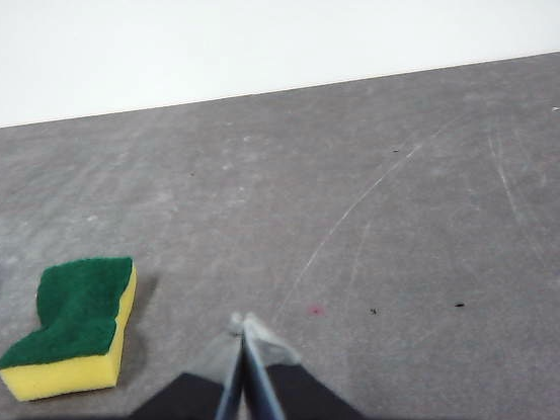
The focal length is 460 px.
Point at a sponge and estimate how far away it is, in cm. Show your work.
Location: (86, 296)
Edge pixels: (53, 394), (79, 260)
Span in pixels = sqrt((79 - 53)**2 + (394 - 260)**2) = 136 px
Real span ~ 9.6 cm
Depth = focal length * real span / span in pixels = 460 * 9.6 / 136 = 32.5 cm
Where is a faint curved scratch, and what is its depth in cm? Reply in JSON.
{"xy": [419, 146], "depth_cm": 48.9}
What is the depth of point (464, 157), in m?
0.45
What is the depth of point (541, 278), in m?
0.30
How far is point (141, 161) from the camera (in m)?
0.58
